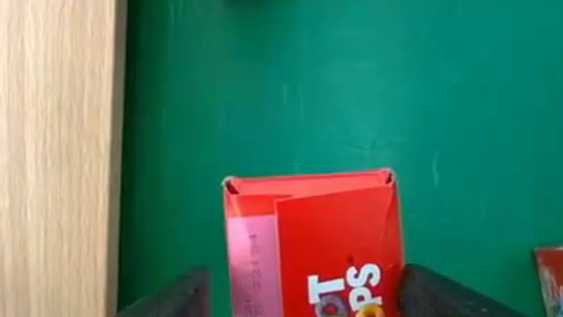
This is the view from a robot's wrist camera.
How far apart are the jaw tips and the pink-red cereal box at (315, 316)? Answer in m. Reply in plain English. About 0.014 metres.
